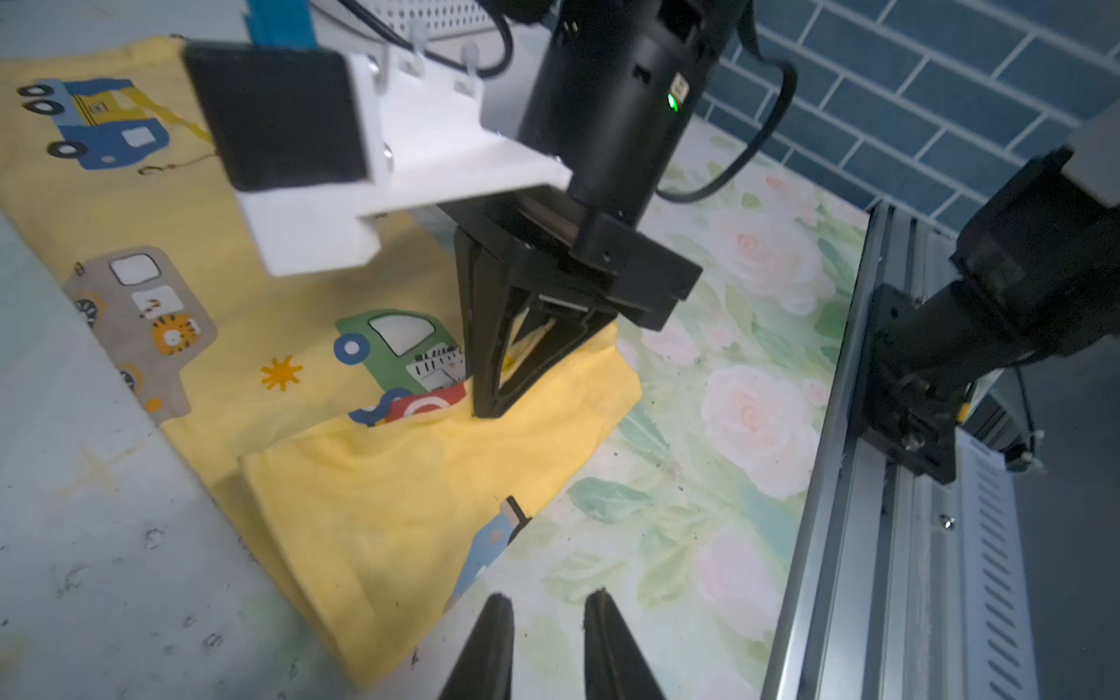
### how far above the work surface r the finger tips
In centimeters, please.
9.2 centimeters

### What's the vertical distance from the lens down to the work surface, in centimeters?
19.6 centimeters

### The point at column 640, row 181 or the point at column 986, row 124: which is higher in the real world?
The point at column 640, row 181

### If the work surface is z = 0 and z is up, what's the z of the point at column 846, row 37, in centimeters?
11.5 centimeters

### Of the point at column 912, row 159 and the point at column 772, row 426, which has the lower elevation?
The point at column 772, row 426

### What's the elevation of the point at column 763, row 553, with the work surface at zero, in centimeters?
0.0 centimeters

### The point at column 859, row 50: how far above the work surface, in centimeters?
11.1 centimeters

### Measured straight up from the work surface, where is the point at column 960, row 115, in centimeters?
10.3 centimeters

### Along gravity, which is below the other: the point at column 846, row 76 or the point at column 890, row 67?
The point at column 846, row 76

